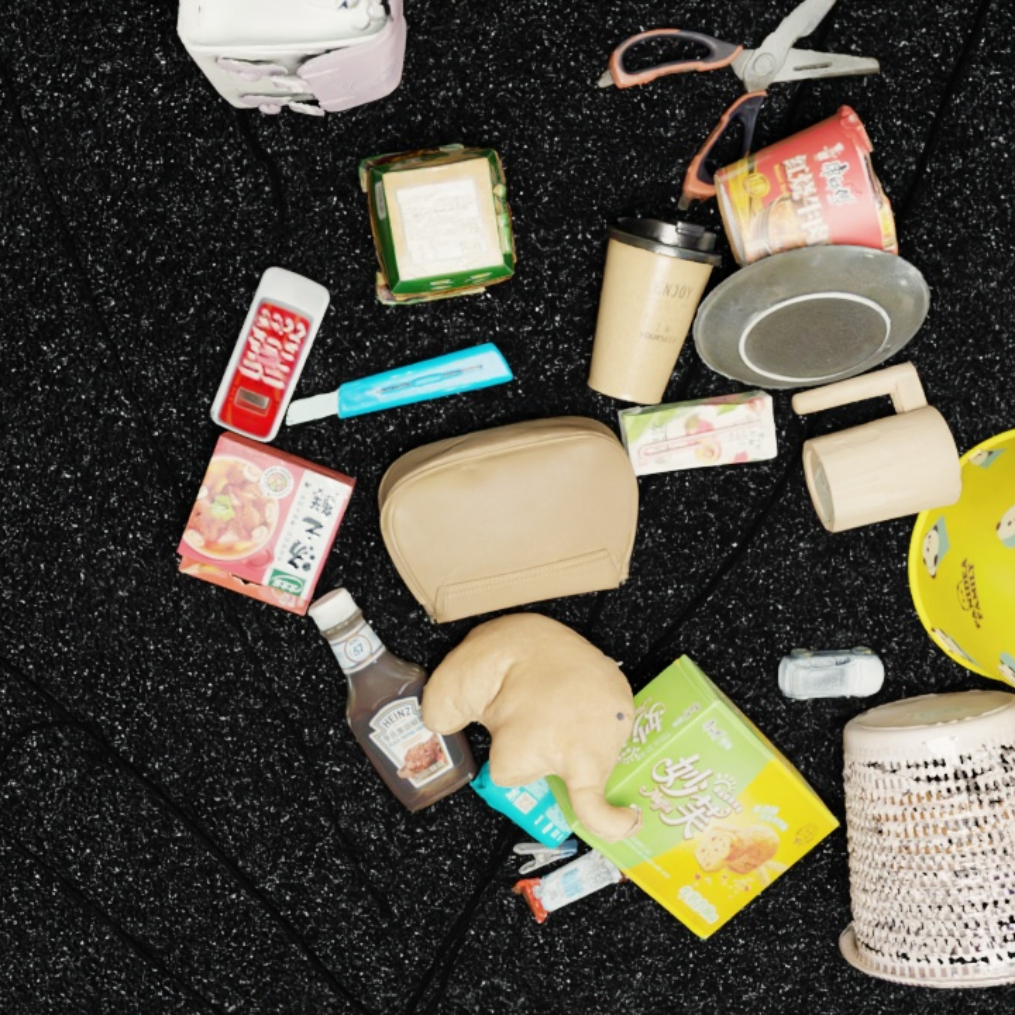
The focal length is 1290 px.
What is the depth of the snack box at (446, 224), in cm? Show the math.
Edge pixels: (429, 148), (452, 297)
Physical size ≈ 11.4 cm
Size in pixels = √((452 - 429)² + (297 - 148)²) = 151 px
Distance = focal length × physical size / size in pixels = 1290 × 11.4 / 151 = 97.4 cm
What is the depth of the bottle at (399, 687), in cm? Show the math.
Edge pixels: (322, 596), (447, 796)
Physical size ≈ 19.8 cm
Size in pixels = √((447 - 322)² + (796 - 596)²) = 236 px
Distance = focal length × physical size / size in pixels = 1290 × 19.8 / 236 = 108.2 cm
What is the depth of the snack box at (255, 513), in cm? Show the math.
Edge pixels: (290, 454), (237, 592)
Physical size ≈ 12.0 cm
Size in pixels = √((290 - 237)² + (592 - 454)²) = 148 px
Distance = focal length × physical size / size in pixels = 1290 × 12.0 / 148 = 104.6 cm
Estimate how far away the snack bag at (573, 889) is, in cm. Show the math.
Edge pixels: (527, 903), (609, 860)
Physical size ≈ 8.1 cm
Size in pixels = √((609 - 527)² + (903 - 860)²) = 93 px
Distance = focal length × physical size / size in pixels = 1290 × 8.1 / 93 = 112.4 cm
